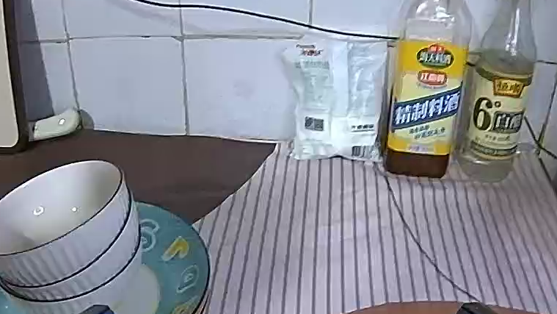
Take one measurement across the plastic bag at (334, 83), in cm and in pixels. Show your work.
Real span ~ 13.2 cm
Edges: (332, 155), (336, 39)
Apparent span = sqrt((336 - 332)**2 + (155 - 39)**2) = 116 px
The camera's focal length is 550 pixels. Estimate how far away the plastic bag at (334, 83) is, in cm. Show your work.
Depth = focal length * real span / apparent span = 550 * 13.2 / 116 = 62.6 cm
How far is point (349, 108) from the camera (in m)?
0.60
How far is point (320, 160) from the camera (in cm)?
63.6
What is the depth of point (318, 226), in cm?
54.0
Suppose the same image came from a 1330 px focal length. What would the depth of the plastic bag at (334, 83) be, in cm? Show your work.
Depth = focal length * real span / apparent span = 1330 * 13.2 / 116 = 151.3 cm
